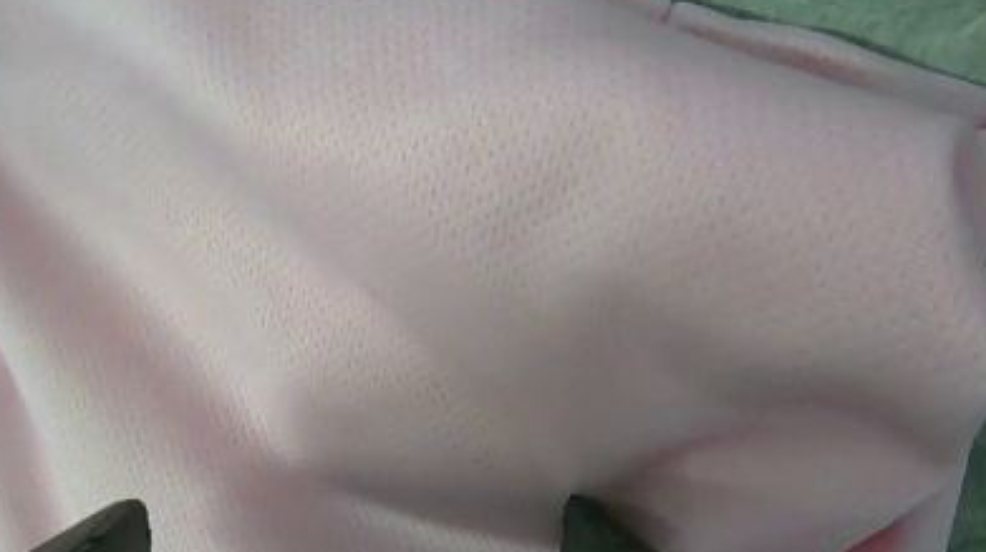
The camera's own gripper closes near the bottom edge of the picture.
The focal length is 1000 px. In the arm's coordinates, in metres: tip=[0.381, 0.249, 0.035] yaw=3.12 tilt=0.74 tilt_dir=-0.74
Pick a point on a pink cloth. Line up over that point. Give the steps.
Pink cloth: pixel (349, 250)
Going straight down, the gripper lands at: (386, 502)
Error right in the picture ≈ -0.005 m
Error up in the picture ≈ 0.040 m
Picture right, in the arm's axes = (cos(yaw), sin(yaw)) = (cos(3.12), sin(3.12)) = (-1.000, 0.022)
Picture up, in the arm's axes = (-sin(yaw), cos(yaw)) = (-0.022, -1.000)
Move = error right × picture right + error up × picture up = -0.005 × (-1.000, 0.022) + 0.040 × (-0.022, -1.000) = (0.004, -0.040) m
Goal = tip + move = (0.381, 0.249) + (0.004, -0.040) = (0.385, 0.209) m
Length of the move = √(0.004² + (-0.040)²) = 0.040 m
Lined up before the move (within 0.02 m)? 0.040 ≥ 0.02, so no
